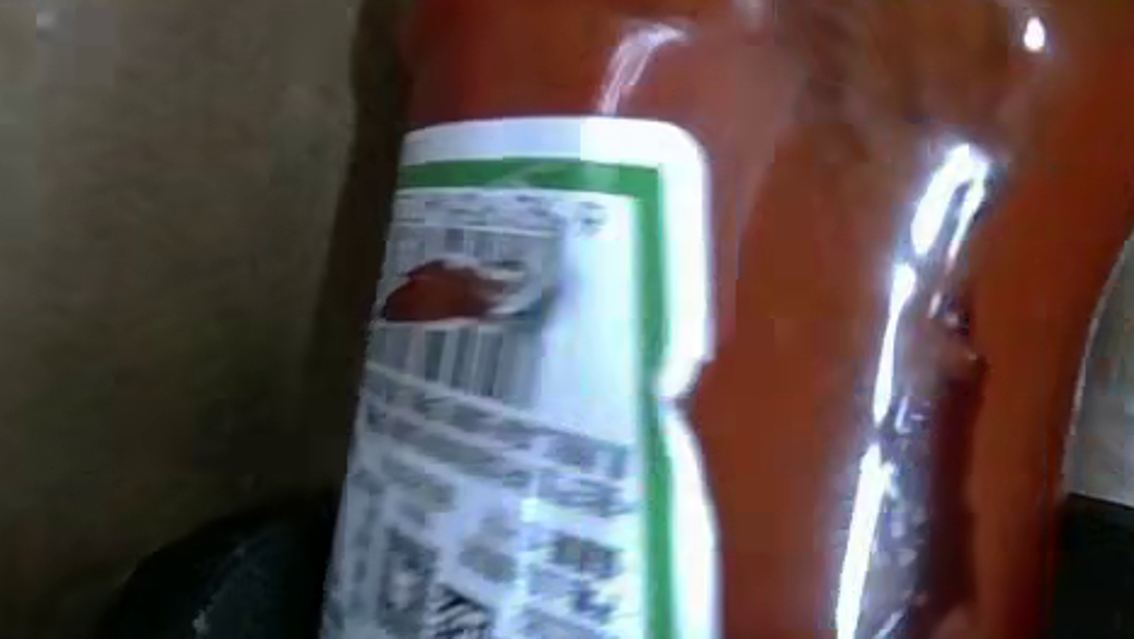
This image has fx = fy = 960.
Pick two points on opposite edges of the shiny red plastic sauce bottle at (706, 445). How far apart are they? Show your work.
Actual span ~ 5.0 cm
Edge pixels: (365, 387), (1054, 506)
Apparent span = sqrt((1054 - 365)**2 + (506 - 387)**2) = 699 px
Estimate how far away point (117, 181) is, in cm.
7.6
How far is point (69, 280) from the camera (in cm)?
7.6
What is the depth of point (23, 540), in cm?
7.7
